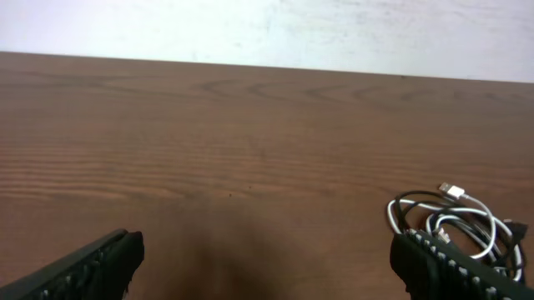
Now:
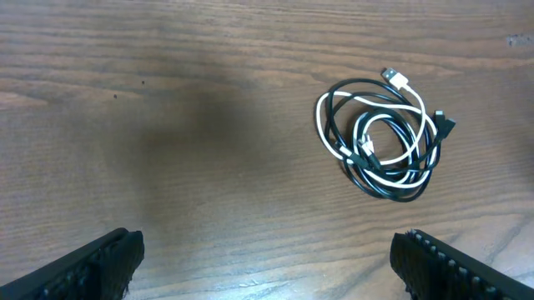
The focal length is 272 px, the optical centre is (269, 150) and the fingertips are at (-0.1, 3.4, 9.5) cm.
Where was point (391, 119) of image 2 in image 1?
[459, 220]
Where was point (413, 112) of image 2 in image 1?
[478, 214]
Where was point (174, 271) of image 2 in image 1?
out of view
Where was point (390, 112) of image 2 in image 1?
[456, 213]
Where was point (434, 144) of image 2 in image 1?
[513, 243]
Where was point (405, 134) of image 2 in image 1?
[478, 235]
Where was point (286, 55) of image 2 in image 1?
[355, 174]
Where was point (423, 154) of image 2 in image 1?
[505, 252]
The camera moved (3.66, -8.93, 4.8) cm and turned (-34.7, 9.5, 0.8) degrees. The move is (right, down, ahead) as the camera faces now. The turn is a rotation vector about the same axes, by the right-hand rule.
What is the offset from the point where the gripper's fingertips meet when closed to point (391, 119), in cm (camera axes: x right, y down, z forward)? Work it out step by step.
Same point in image 1: (459, 220)
Lens distortion: small
Without the rotation = (459, 220) rotated by (34.7, -9.5, -0.8) degrees = (403, 48)
Disparity in y = 48 − 119 = -71 px
Pixels from centre = 48 − 150 = -102 px
Depth = (focal length × move down − pixels from centre × move ahead) ÷ disparity = (272 × (-8.93) − (-102) × 4.8) ÷ (-71) = (-2428.96 − (-489.6)) ÷ (-71) = -1939.36 ÷ (-71) = 27.3 cm
Right of the camera ≈ 12.4 cm
Down from the camera ≈ -3.1 cm
Offset = (right, down, depth) − fingertips = (12.4, -3.1, 27.3) − (-0.1, 3.4, 9.5) = (12.5, -6.5, 17.8) cm
Between the fingers? no
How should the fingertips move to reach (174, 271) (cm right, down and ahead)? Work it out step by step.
Same point in image 1: out of view, so can't triangulate
Estimated depth ≈ 21.3 cm
Right of the camera = (x − centre x) × depth ÷ focal length = (174 − 269) × 21.3 ÷ 272 = -7.4 cm
Down from the camera = (y − centre y) × depth ÷ focal length = (271 − 150) × 21.3 ÷ 272 = 9.5 cm
Offset = (right, down, depth) − fingertips = (-7.4, 9.5, 21.3) − (-0.1, 3.4, 9.5) = (-7.3, 6.1, 11.8) cm
Between the fingers? no
